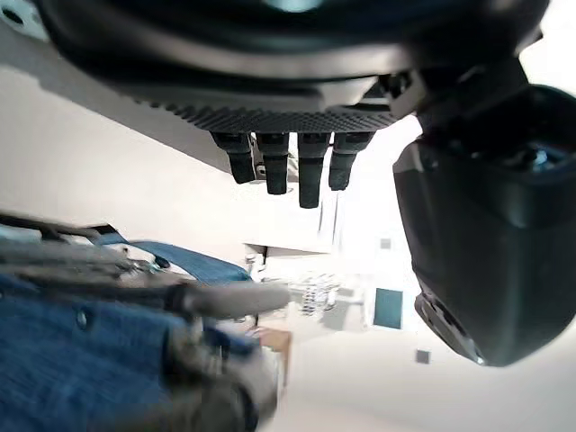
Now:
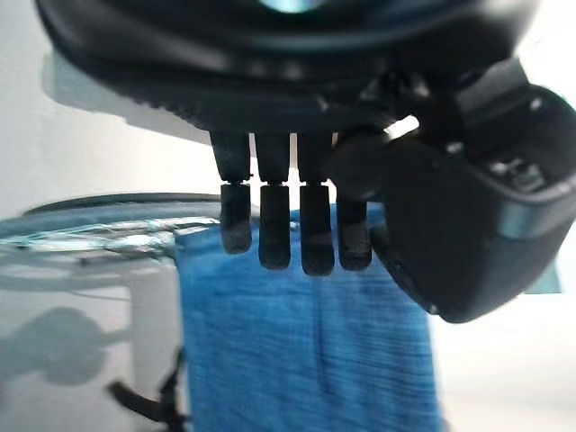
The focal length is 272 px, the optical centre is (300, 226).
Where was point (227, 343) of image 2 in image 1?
out of view
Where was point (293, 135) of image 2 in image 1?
on the gripper
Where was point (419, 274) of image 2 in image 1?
on the gripper
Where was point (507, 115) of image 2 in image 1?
on the gripper
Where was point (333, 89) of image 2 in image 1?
on the gripper
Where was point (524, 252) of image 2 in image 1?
on the gripper
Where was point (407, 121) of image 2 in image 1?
on the gripper
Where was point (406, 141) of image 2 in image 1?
on the gripper
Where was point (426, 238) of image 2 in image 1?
on the gripper
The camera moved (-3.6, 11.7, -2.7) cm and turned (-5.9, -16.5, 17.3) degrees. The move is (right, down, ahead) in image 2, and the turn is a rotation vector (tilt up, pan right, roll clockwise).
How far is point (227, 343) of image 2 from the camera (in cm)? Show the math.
In image 1: out of view, so can't triangulate
Depth ≈ 20.4 cm
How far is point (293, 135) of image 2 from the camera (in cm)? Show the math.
In image 1: it moves with the camera, so can't triangulate
Depth ≈ 9.8 cm
